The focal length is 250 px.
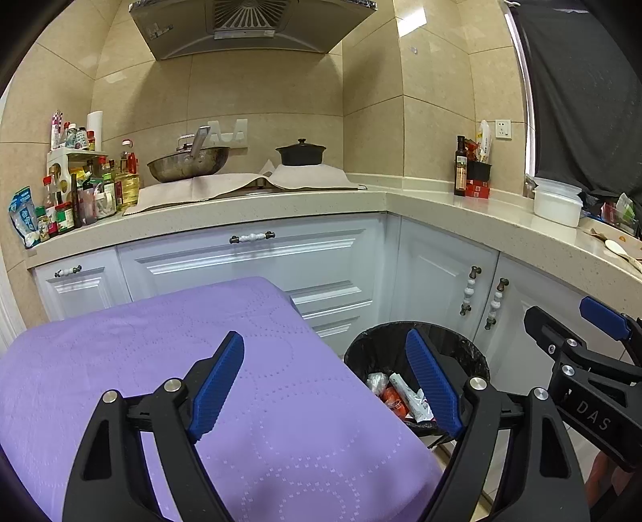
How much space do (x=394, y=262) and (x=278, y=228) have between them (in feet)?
1.252

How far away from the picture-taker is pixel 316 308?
78.9 cm

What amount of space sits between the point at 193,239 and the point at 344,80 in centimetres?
110.1

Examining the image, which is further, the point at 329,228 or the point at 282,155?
the point at 282,155

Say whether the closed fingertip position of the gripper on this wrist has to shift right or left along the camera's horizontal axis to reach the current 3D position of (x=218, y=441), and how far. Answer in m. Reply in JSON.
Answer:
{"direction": "left", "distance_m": 0.109}

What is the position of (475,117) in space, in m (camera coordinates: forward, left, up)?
(0.820, -0.702, 0.708)

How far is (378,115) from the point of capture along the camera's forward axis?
0.847 m

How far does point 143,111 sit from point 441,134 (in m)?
1.338

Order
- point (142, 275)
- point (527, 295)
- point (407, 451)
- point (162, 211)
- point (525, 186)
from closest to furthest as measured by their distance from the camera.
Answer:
point (407, 451)
point (527, 295)
point (162, 211)
point (142, 275)
point (525, 186)

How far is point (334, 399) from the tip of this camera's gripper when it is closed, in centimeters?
16.6

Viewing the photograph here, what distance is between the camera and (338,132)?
1136 mm

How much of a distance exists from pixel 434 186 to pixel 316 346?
0.796m

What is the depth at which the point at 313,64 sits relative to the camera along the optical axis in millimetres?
941

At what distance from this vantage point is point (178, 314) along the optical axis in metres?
0.401

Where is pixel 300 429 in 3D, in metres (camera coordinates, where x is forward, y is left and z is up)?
(0.213, 0.024, -0.164)

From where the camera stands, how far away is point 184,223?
52.8 centimetres

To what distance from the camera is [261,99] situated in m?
0.937

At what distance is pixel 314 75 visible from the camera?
96.7 centimetres

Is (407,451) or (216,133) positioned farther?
(216,133)

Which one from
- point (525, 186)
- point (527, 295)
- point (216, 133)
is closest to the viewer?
point (527, 295)

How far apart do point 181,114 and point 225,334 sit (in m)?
1.068

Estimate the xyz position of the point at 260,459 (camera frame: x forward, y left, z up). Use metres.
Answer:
(0.178, 0.061, -0.180)

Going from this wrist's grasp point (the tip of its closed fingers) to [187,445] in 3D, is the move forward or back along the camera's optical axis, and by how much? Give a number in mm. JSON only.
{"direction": "back", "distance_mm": 83}

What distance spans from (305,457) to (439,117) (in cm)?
107.8

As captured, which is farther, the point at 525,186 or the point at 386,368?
the point at 525,186

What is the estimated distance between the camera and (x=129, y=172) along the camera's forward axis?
65.6cm

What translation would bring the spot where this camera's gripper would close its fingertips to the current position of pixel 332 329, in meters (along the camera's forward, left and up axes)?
(0.717, -0.029, -0.175)
